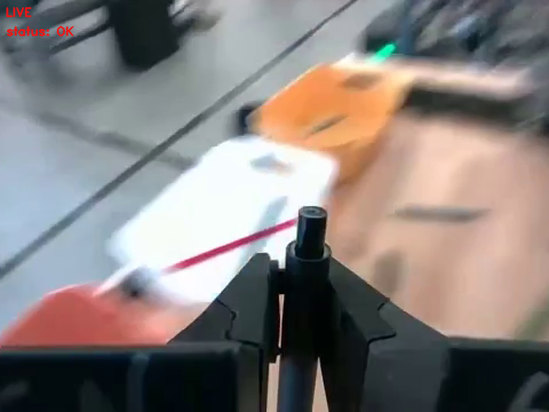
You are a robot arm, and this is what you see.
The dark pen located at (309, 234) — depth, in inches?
Close to 3.6 in.
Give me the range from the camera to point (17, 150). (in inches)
92.0 in or so.
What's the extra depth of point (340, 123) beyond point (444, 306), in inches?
That's about 9.7 in.
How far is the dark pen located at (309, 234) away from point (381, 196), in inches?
It comes to 15.7 in.
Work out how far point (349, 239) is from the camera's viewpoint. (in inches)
I'd say 16.6 in.
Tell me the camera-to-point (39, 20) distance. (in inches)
The camera is 113.4 in from point (39, 20).
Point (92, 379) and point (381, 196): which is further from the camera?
Point (381, 196) is the farther one.
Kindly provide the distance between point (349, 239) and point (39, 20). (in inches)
Just about 137.9 in.
